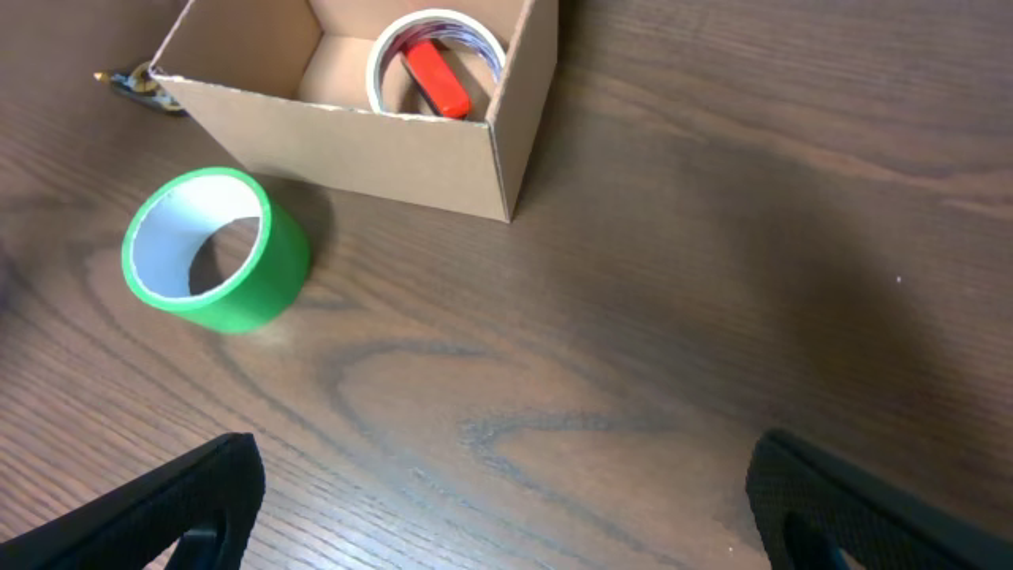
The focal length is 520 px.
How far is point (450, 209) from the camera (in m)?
0.328
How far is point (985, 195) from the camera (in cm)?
30.0
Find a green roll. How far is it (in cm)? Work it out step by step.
Location: (212, 197)
Edges: (153, 195), (274, 316)
Apparent size = √((274 − 153)² + (316 − 195)²) = 171 px
Physical size ≈ 9.9 cm
Depth = focal length × physical size / apparent size = 520 × 9.9 / 171 = 30.1 cm
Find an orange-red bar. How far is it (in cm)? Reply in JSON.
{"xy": [445, 94], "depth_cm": 31.8}
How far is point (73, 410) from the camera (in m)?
0.310
